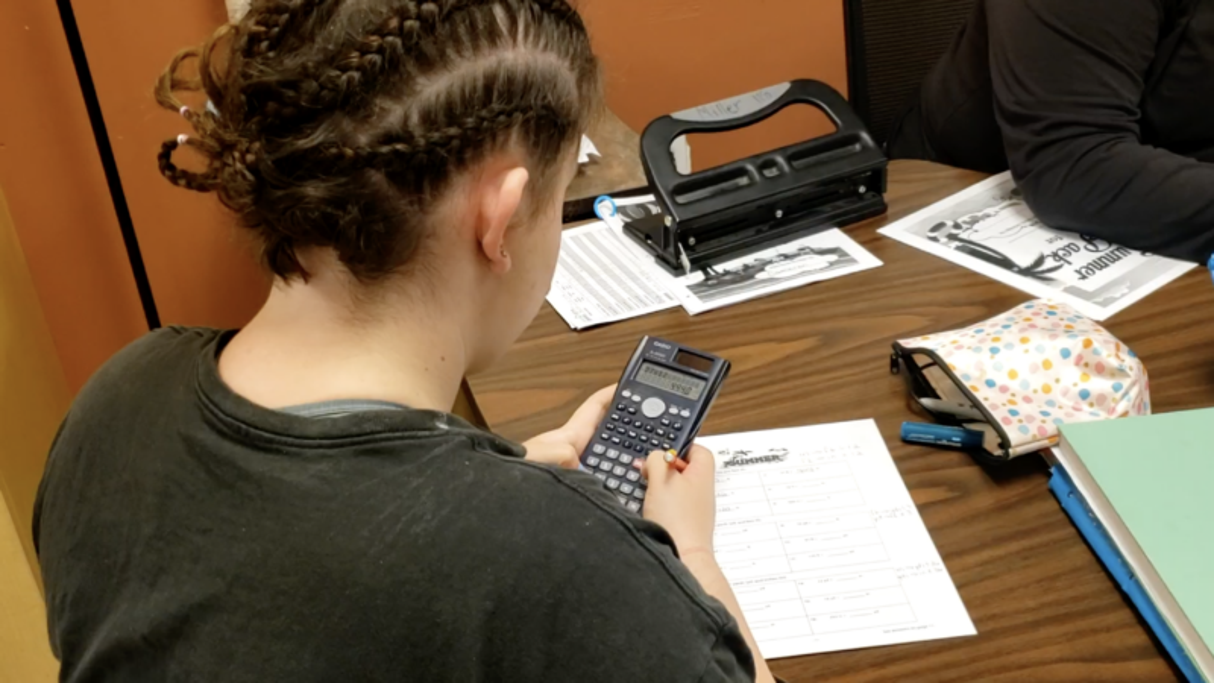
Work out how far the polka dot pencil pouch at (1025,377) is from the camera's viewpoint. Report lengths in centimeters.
130.7 cm
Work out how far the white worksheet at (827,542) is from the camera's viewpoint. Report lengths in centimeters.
122.4 cm
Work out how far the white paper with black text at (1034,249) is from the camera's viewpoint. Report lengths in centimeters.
158.3 cm
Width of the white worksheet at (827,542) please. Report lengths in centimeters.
22.4 cm
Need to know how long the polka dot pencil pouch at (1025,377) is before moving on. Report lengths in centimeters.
21.3 cm
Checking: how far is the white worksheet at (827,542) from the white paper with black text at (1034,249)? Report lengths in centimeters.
50.8 cm
